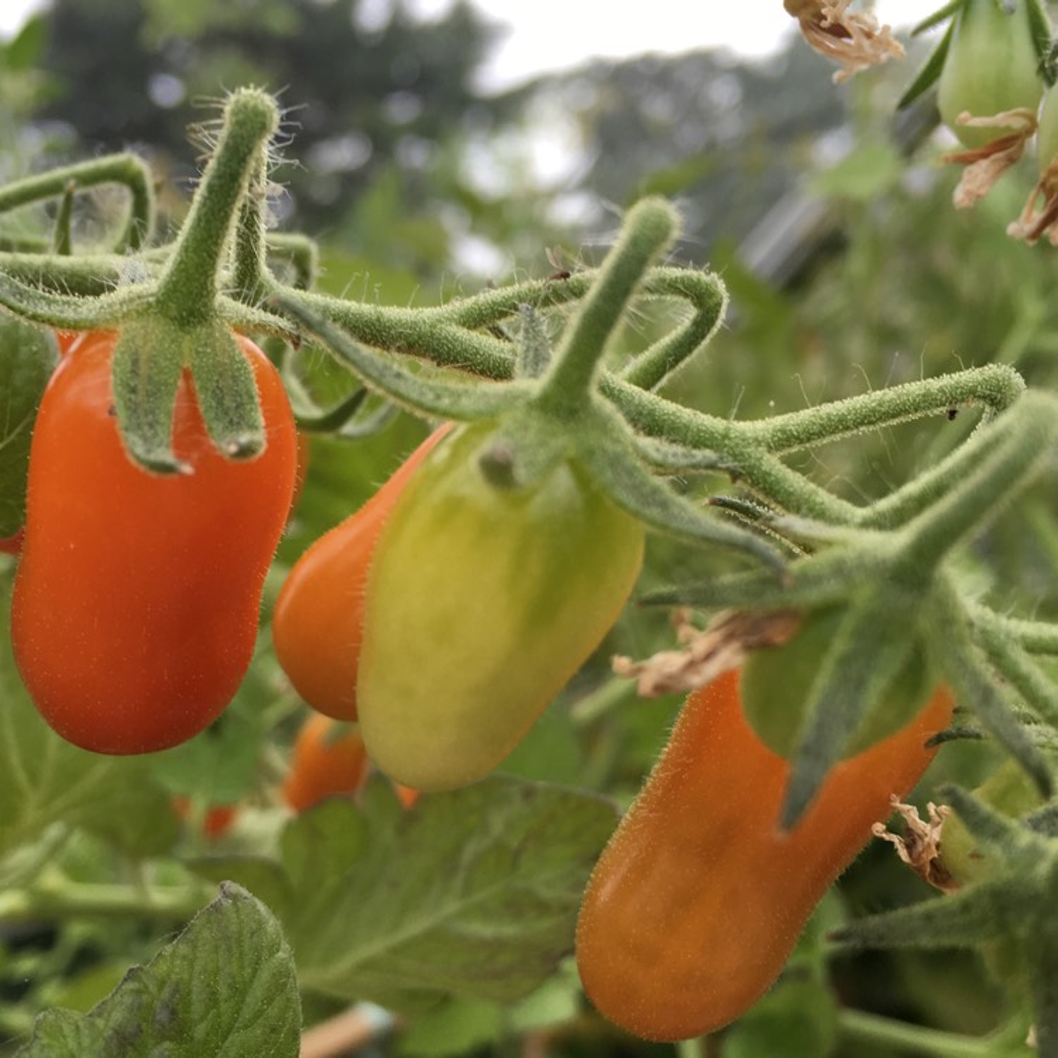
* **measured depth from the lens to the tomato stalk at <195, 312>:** 10.0 inches
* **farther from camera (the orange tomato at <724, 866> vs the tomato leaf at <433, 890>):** the tomato leaf
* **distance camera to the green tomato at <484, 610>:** 9.1 inches
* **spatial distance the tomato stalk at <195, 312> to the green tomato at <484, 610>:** 2.2 inches
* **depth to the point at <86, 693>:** 10.1 inches
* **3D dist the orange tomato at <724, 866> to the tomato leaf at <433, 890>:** 4.4 inches
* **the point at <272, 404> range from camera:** 10.2 inches
